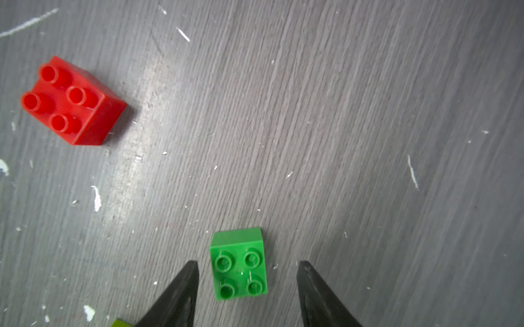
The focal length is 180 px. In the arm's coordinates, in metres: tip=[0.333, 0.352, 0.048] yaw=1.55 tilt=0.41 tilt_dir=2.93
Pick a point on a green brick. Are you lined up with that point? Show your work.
Green brick: at (237, 247)
Spot straight below the gripper: (254, 259)
Gap right in the image ≈ -0.010 m
Gap up in the image ≈ 0.006 m
Image right, in the arm's axes = (cos(yaw), sin(yaw)) = (cos(1.55), sin(1.55)) = (0.021, 1.000)
Image up, in the arm's axes = (-sin(yaw), cos(yaw)) = (-1.000, 0.021)
Move = gap right × image right + gap up × image up = -0.010 × (0.021, 1.000) + 0.006 × (-1.000, 0.021) = (-0.006, -0.010) m
Target = tip + move = (0.333, 0.352) + (-0.006, -0.010) = (0.327, 0.342) m
Distance to move = √((-0.006)² + (-0.010)²) = 0.012 m
Lined up (within 0.02 m)? 0.012 < 0.02, so yes
